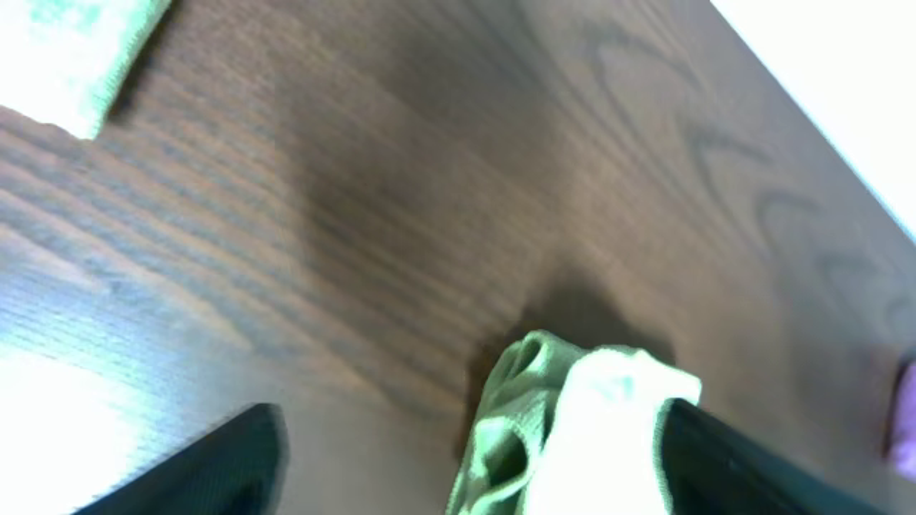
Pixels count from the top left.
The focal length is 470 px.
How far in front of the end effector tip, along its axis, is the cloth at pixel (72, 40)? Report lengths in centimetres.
10.2
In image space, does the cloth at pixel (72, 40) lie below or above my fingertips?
above
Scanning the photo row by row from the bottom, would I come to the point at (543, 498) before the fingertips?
yes
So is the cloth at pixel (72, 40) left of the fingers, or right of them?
left
